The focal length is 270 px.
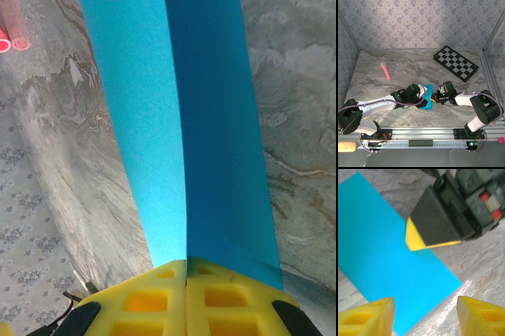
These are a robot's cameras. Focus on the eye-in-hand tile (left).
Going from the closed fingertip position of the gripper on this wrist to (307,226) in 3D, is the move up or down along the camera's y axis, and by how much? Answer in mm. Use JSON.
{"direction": "up", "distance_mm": 19}

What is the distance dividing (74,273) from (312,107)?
782 millimetres

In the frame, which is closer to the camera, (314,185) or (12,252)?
(314,185)

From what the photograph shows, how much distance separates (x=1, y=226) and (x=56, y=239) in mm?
125

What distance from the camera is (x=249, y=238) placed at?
0.09 meters

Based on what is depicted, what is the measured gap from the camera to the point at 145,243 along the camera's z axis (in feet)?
0.62

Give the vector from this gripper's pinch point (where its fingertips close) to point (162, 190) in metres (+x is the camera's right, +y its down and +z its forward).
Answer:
(-0.009, -0.025, 0.038)

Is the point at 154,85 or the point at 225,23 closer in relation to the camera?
the point at 225,23

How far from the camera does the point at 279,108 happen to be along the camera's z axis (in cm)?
6.8

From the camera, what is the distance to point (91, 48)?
0.499 feet

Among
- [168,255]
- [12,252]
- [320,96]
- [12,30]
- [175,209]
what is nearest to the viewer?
[320,96]

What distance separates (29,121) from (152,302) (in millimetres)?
439

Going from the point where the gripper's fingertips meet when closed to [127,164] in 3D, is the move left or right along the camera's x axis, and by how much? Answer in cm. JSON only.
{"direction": "left", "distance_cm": 3.0}

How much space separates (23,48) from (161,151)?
260 mm

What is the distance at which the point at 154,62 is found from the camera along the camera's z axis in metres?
0.10

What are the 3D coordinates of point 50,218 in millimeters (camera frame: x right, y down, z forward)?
(-292, 127, 696)

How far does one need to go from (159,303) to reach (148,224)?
3.69 inches

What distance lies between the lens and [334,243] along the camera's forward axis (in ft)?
0.22

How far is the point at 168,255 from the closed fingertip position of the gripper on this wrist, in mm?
63

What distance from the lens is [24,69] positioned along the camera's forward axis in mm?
333

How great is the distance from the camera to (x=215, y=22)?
0.07 metres

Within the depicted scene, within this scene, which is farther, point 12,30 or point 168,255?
point 12,30

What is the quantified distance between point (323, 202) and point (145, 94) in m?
0.08

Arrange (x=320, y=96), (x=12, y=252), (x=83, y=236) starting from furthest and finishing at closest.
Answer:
1. (x=12, y=252)
2. (x=83, y=236)
3. (x=320, y=96)

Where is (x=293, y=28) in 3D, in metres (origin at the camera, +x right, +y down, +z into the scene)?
(0.028, -0.031, 0.059)

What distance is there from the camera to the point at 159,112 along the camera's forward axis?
108 millimetres

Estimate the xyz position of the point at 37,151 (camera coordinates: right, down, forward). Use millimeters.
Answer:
(-229, -29, 492)
